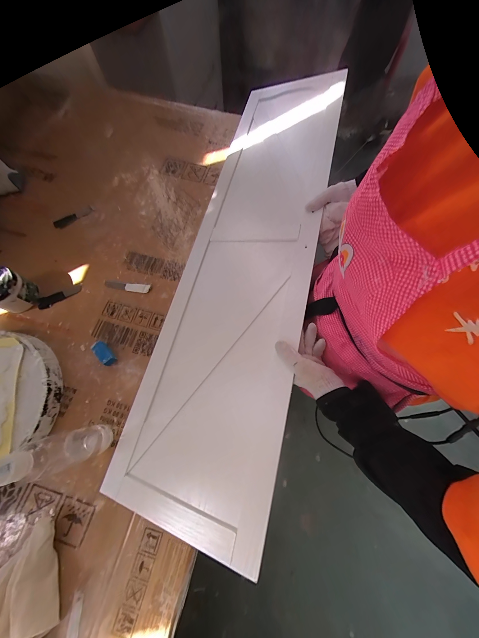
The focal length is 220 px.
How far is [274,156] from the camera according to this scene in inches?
25.36

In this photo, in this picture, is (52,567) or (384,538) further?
(384,538)

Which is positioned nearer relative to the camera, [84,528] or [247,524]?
[247,524]

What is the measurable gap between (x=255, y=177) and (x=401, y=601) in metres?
1.769

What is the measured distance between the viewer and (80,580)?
369 millimetres

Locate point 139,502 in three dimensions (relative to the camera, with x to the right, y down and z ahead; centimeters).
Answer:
(-17.0, 31.2, 37.5)

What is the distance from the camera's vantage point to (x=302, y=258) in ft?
1.514

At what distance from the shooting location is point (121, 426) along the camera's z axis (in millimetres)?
447

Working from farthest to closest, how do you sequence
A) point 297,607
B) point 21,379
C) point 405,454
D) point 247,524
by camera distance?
point 297,607, point 21,379, point 247,524, point 405,454

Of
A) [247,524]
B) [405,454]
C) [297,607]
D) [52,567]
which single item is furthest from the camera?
[297,607]

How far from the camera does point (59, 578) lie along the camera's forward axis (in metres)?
0.368

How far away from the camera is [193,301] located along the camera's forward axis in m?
0.520

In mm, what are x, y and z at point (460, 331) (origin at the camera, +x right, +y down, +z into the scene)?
(153, 9, 154)

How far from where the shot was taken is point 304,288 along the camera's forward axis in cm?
43.4

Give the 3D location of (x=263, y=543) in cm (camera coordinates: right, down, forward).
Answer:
(3.4, 31.8, 31.2)

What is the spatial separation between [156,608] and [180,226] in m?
0.778

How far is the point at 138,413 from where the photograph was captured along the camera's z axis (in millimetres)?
437

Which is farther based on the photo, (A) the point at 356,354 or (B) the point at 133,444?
(B) the point at 133,444

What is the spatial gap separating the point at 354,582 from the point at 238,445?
3.993ft

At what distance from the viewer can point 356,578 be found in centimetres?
98.1

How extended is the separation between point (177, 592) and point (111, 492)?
19.2 cm

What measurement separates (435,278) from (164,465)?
1.513 ft

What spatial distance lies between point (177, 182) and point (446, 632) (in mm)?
1995
